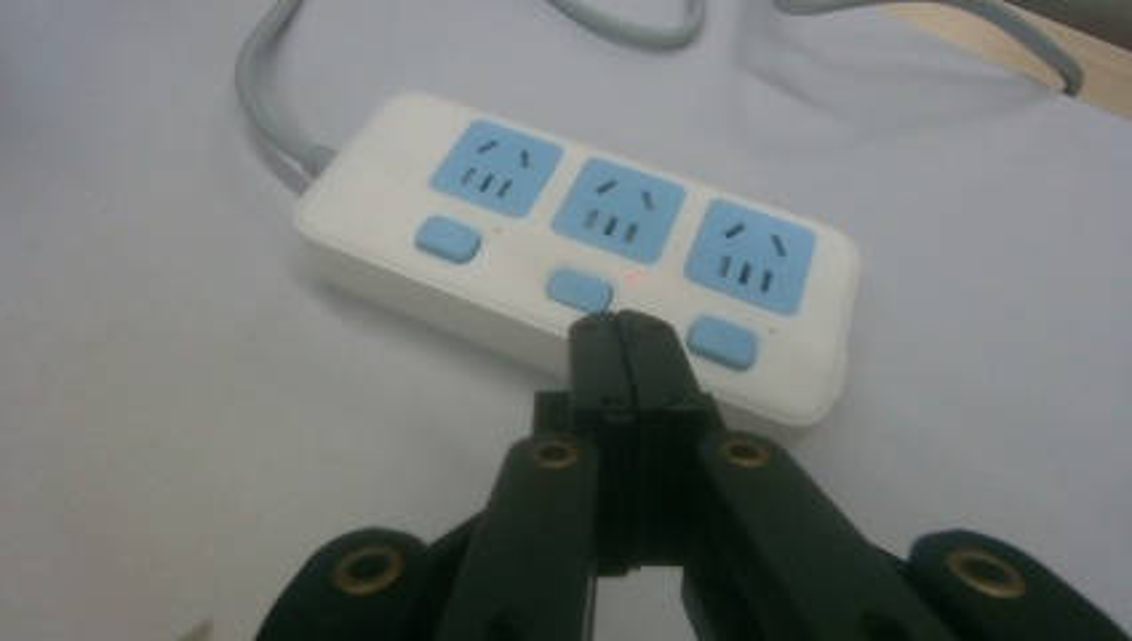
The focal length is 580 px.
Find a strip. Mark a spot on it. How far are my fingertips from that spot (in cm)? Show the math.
Where the fingertips would meet: pixel (611, 354), depth ~ 11.2 cm
Strip: pixel (575, 247), depth ~ 17.3 cm
Ahead = object depth - fingertip depth = 17.3 - 11.2 = 6.1 cm
Right of the fingertips ~ -0.6 cm
Down from the fingertips ~ -2.8 cm
Distance = sqrt(ahead**2 + right**2 + down**2) = sqrt(6.1**2 + (-0.6)**2 + (-2.8)**2) = 6.7 cm
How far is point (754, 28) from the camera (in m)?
0.278
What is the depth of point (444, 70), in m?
0.254
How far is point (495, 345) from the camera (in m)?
0.180
